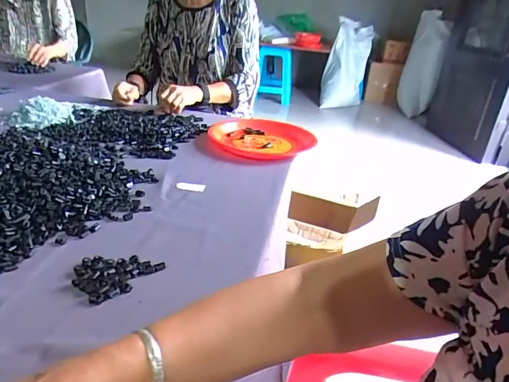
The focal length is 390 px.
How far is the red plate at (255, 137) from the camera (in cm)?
94.0
